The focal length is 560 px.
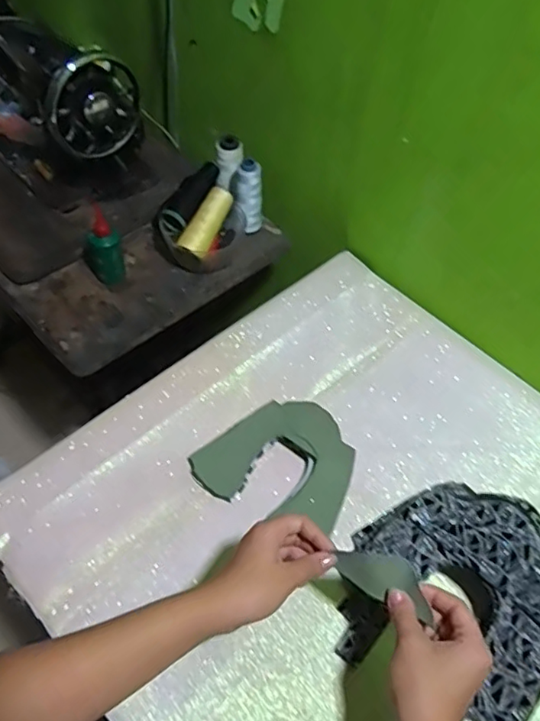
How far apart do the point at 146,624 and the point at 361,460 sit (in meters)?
0.33

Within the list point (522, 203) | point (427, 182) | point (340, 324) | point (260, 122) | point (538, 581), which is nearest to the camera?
point (538, 581)

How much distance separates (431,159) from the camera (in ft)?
2.21

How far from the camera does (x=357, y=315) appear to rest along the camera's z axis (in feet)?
2.56

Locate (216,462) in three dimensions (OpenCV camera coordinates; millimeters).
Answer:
(-61, 115, 637)

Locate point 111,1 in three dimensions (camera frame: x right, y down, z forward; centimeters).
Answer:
(-27.3, -62.0, 97.8)

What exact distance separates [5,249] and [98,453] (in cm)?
36.5

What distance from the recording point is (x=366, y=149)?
0.73 metres

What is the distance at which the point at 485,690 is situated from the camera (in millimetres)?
500

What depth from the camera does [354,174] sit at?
2.516 ft

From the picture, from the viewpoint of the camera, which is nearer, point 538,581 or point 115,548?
point 538,581

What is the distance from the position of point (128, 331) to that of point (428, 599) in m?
0.50

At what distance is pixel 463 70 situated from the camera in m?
0.57

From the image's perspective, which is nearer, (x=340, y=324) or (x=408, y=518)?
(x=408, y=518)

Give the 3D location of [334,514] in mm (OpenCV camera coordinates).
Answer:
(68, 164, 598)

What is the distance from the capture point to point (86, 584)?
56.1 cm

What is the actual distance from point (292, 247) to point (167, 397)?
350 millimetres

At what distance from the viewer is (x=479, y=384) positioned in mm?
727

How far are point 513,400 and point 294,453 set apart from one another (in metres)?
0.29

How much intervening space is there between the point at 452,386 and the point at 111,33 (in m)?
0.87

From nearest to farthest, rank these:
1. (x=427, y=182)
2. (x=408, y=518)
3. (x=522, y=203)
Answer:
(x=408, y=518) < (x=522, y=203) < (x=427, y=182)

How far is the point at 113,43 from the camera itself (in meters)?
1.04

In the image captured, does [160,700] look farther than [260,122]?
No
